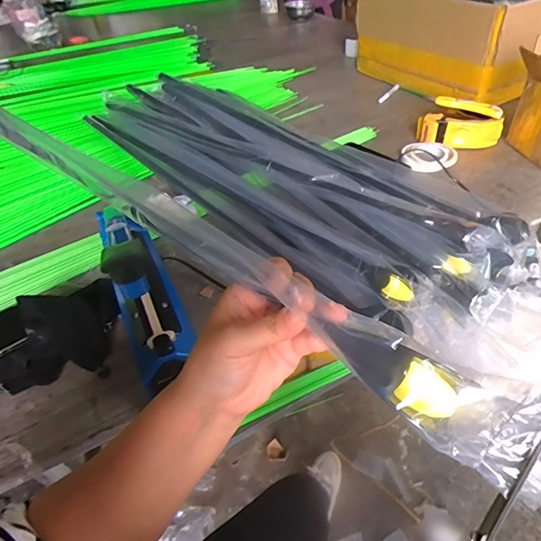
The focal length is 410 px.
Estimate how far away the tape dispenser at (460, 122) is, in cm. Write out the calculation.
Opposite edges: (418, 118), (501, 134)
Real size ≈ 18.5 cm
Size in the image = √((501 - 418)² + (134 - 118)²) = 85 px
Depth = focal length · real size / size in the image = 410 · 18.5 / 85 = 89.2 cm
